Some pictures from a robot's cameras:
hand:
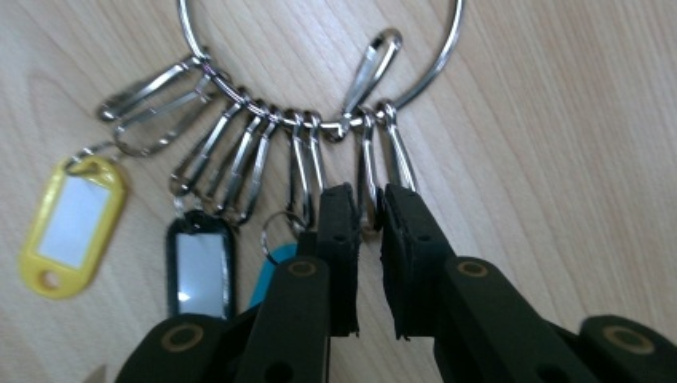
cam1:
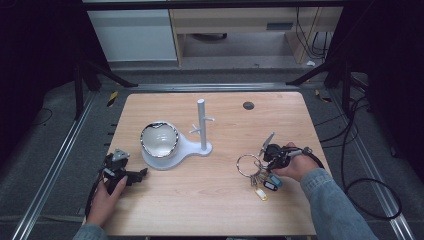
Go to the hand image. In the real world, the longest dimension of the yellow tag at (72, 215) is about 1.9 inches.
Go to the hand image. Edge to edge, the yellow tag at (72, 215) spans 0.9 inches.
